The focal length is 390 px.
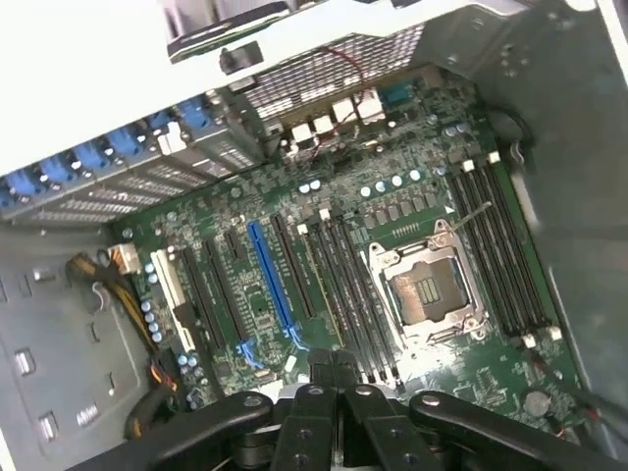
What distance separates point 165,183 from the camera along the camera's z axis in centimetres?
27.4

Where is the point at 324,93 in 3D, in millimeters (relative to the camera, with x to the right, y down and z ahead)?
(8, -103, 270)

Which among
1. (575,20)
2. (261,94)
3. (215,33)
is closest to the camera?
(575,20)

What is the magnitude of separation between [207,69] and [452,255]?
0.227 m

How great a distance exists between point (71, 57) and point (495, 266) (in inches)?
16.23

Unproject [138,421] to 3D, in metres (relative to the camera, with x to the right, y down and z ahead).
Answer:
(-0.119, 0.124, 0.261)

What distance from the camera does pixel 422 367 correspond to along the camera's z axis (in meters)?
0.314

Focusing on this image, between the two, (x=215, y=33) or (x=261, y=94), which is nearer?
(x=261, y=94)

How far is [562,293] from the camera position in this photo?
0.293 metres

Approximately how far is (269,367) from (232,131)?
7.83 inches

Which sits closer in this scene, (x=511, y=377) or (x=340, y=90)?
(x=340, y=90)

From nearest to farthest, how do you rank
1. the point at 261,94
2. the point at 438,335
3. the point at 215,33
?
the point at 261,94, the point at 215,33, the point at 438,335

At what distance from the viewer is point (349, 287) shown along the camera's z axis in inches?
12.28

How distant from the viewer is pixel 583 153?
0.214m

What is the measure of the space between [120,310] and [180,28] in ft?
0.768

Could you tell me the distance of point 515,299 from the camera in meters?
0.309

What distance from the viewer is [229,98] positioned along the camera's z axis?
221mm

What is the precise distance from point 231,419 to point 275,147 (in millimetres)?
258

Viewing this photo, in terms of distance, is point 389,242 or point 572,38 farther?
point 389,242

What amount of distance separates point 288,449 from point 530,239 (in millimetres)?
297

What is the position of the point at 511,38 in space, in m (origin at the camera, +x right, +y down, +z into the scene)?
(0.109, -0.110, 0.209)

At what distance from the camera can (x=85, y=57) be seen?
34.6 centimetres

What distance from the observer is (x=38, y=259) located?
9.74 inches
